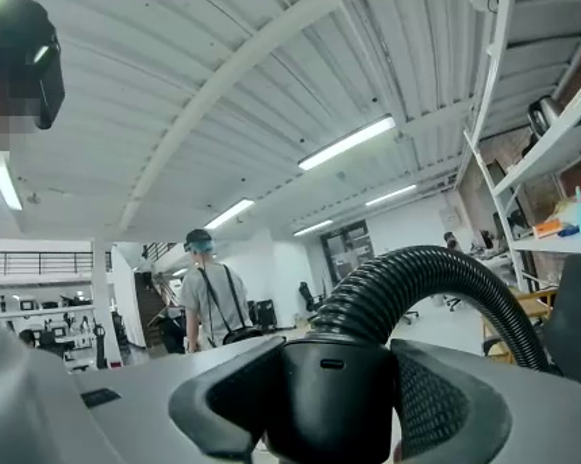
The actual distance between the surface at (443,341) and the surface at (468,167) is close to 3.5 m.
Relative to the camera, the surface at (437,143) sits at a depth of 3.0 m.
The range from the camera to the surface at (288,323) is 5.1 m.
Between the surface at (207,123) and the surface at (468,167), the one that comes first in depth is the surface at (207,123).
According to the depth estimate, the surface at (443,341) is 1.8 m from the camera.
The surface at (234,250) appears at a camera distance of 6.2 m.
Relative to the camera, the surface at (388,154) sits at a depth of 3.2 m.
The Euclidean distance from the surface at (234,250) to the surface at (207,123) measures 4.5 m.
